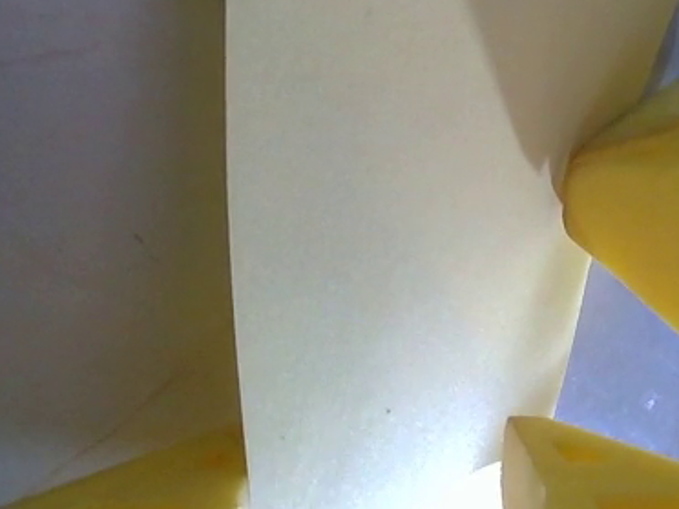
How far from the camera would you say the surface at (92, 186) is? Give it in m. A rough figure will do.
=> 0.07 meters
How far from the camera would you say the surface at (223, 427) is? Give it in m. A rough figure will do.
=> 0.09 meters
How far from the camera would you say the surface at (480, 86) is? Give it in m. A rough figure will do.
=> 0.10 meters
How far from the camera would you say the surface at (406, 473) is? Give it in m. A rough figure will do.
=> 0.13 meters
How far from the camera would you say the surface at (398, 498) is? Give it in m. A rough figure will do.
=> 0.13 meters
